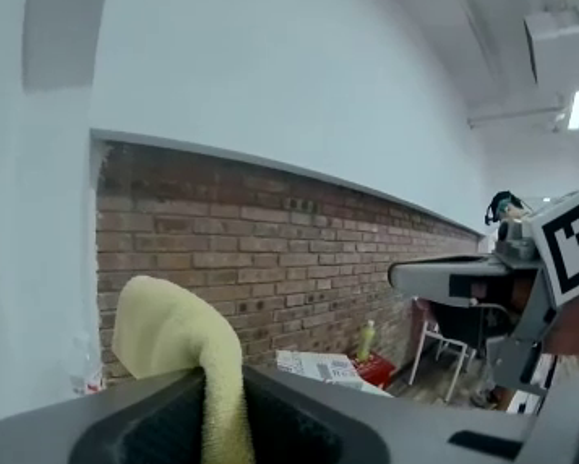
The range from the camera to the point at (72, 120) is 34.5 cm.
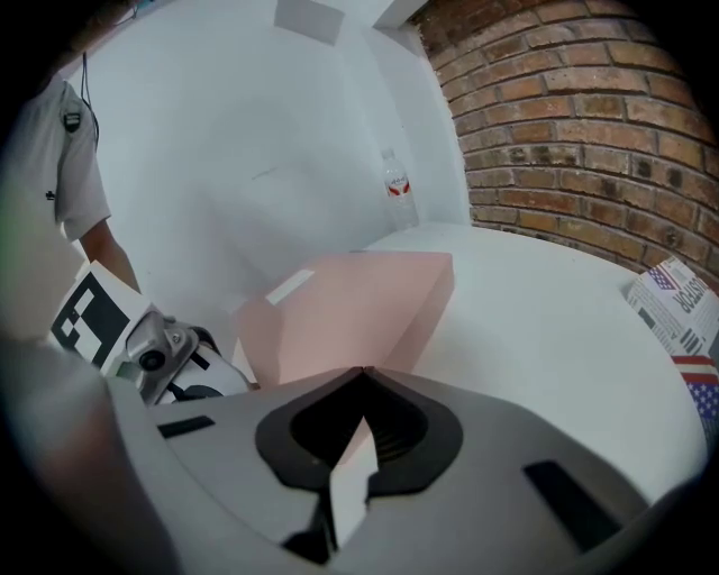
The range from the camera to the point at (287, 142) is 38.0 cm.
